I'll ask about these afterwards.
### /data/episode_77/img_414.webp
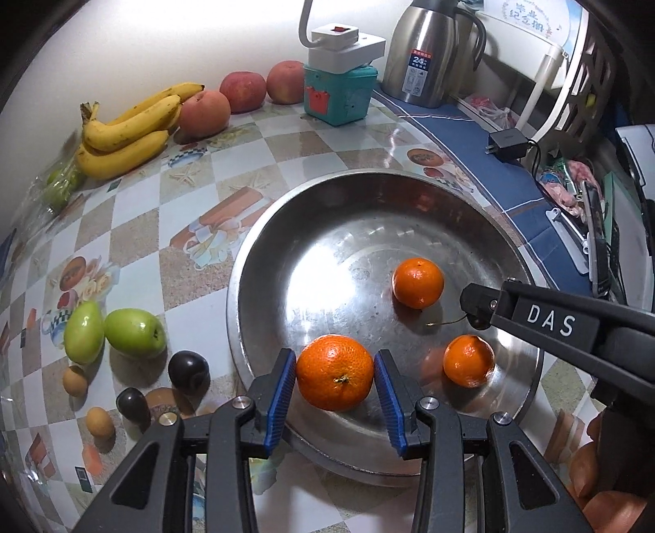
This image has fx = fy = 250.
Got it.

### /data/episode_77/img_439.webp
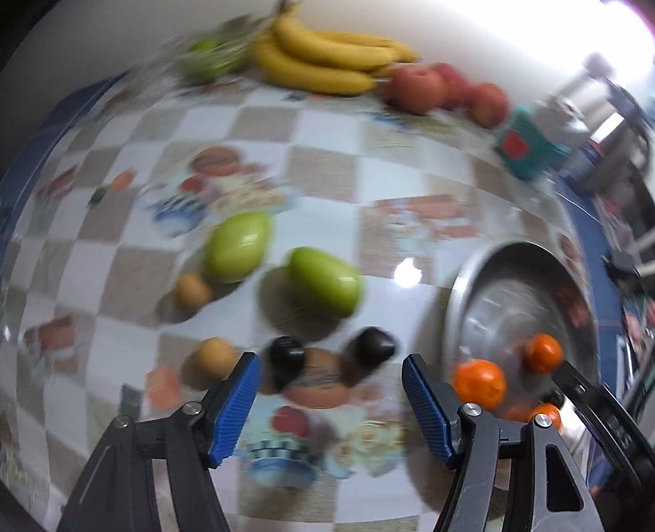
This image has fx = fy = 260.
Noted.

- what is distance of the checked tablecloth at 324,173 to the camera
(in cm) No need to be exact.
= 22
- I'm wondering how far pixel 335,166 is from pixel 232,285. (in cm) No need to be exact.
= 14
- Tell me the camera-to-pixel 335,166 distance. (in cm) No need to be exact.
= 23
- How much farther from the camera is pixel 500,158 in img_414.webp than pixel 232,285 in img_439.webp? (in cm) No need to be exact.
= 13
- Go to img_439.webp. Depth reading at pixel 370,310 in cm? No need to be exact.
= 18
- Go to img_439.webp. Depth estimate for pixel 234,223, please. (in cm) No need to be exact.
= 16
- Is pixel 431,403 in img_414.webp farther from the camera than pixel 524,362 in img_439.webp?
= nope
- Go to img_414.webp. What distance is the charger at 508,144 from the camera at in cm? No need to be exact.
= 28
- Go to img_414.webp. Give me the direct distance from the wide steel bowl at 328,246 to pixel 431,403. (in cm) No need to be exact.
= 15
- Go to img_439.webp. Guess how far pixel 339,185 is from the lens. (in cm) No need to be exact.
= 22
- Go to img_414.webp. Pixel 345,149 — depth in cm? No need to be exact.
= 26
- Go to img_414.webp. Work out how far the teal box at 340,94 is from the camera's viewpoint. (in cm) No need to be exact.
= 24
